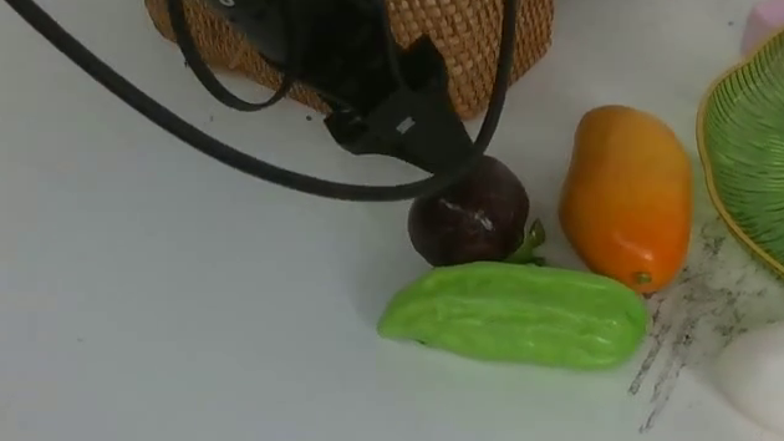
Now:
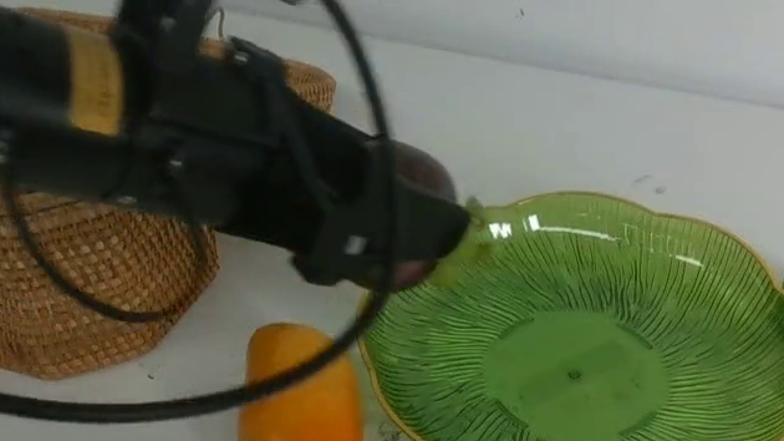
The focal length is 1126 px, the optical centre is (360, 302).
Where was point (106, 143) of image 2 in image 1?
moved
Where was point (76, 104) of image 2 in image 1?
moved
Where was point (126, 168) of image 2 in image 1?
moved
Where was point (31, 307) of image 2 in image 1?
hidden
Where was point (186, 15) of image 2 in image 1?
moved
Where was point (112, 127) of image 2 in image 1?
moved
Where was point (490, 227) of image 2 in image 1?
out of view
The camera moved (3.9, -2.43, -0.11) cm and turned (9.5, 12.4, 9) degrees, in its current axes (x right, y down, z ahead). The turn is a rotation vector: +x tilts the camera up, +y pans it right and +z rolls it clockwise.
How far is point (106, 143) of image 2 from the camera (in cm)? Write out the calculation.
Same point in image 1: it moved, so can't triangulate
Depth by eye ≈ 37.1 cm
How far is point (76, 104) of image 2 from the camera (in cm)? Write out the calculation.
Same point in image 1: it moved, so can't triangulate
Depth by eye ≈ 36.3 cm
